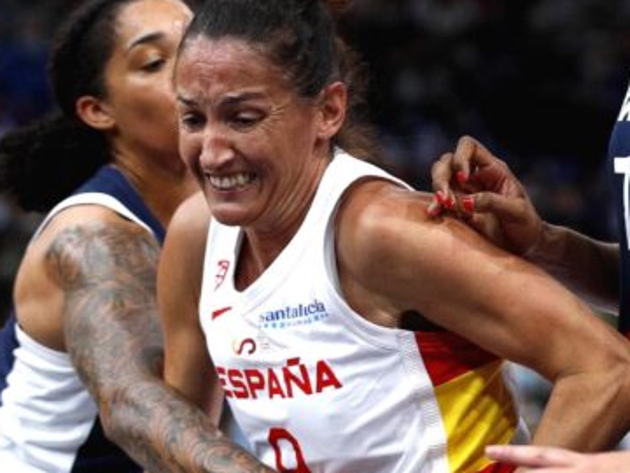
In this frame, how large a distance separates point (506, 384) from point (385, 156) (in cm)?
76

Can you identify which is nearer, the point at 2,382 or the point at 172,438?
the point at 172,438

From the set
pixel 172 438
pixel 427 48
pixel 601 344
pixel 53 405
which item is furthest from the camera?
pixel 427 48

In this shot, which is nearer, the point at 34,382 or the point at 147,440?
the point at 147,440

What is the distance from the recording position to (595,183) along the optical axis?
16137 millimetres

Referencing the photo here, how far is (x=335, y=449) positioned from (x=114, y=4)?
6.26ft

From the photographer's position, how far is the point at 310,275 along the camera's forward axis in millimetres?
3313

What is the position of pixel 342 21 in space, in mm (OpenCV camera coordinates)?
(64, -503, 3766)

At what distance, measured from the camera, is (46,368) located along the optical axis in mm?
4416

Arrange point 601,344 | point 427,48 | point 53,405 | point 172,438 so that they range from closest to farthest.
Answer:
point 601,344 → point 172,438 → point 53,405 → point 427,48

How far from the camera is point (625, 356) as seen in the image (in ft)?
10.1

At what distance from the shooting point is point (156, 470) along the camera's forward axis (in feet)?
12.2

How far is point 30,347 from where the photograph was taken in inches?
175

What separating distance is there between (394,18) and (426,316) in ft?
49.0

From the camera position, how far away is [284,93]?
11.1ft

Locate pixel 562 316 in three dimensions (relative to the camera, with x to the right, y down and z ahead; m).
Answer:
(0.47, 0.15, 3.08)

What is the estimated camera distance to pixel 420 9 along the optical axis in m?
18.2

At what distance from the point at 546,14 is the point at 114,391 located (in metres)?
15.4

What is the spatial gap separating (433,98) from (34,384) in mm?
12809

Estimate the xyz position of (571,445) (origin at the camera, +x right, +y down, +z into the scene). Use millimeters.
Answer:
(489, 399, 3060)

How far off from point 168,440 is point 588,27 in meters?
15.6

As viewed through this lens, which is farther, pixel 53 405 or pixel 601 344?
pixel 53 405

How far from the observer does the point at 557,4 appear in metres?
18.8
